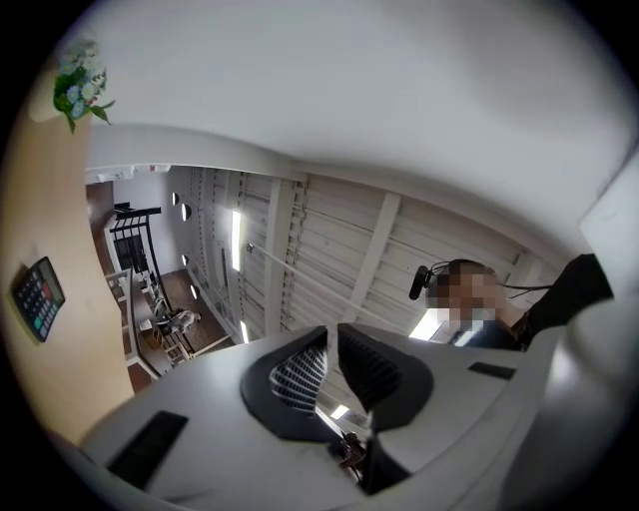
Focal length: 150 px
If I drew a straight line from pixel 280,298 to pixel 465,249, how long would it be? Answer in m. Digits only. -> 3.34
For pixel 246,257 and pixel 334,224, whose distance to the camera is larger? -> pixel 246,257
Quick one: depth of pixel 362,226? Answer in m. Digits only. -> 1.94
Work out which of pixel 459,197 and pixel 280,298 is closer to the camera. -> pixel 459,197
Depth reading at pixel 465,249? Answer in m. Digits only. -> 1.35
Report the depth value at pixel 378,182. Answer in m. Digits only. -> 1.33
